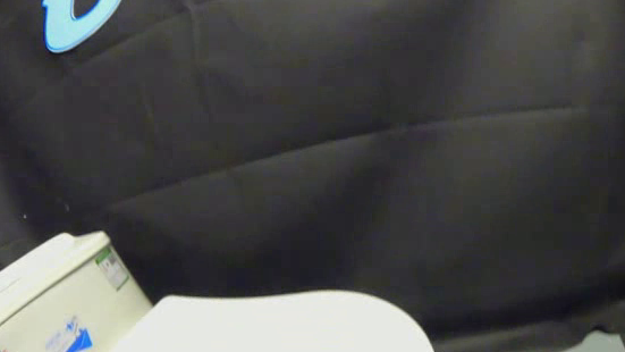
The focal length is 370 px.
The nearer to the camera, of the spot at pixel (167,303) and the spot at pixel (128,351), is the spot at pixel (128,351).
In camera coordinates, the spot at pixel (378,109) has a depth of 651 mm.
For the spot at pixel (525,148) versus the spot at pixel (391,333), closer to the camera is the spot at pixel (391,333).
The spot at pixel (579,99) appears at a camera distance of 560 mm.
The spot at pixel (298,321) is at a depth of 431 mm.
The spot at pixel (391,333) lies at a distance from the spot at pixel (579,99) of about 591 mm.
